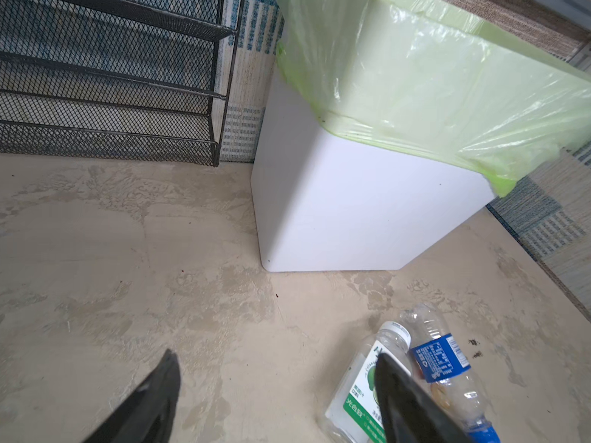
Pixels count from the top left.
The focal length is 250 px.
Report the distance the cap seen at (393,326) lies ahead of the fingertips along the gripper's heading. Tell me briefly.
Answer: 18.4 centimetres more.
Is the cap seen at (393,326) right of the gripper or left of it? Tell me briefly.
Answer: From what I can see, right.
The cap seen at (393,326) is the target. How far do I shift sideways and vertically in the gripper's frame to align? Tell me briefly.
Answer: It's 16.1 centimetres right and 18.9 centimetres down.
